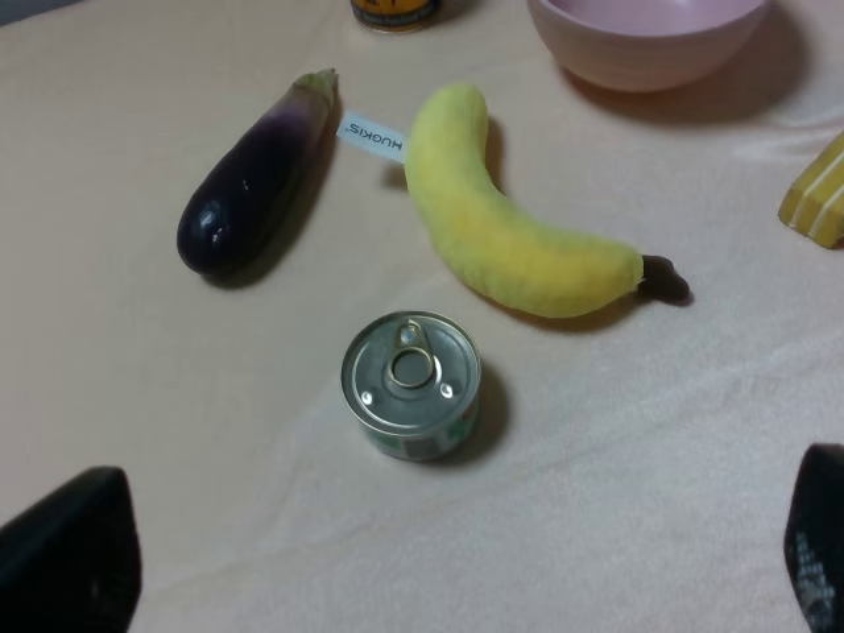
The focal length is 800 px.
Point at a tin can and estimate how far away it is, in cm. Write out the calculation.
Location: (412, 368)
Edges: (411, 311), (411, 459)
Apparent size = 459 - 311 = 148 px
True size ≈ 6.7 cm
Depth = focal length × true size / apparent size = 800 × 6.7 / 148 = 36.2 cm
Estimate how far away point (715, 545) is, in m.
0.331
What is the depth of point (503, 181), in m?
0.463
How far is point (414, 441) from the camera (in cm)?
34.5
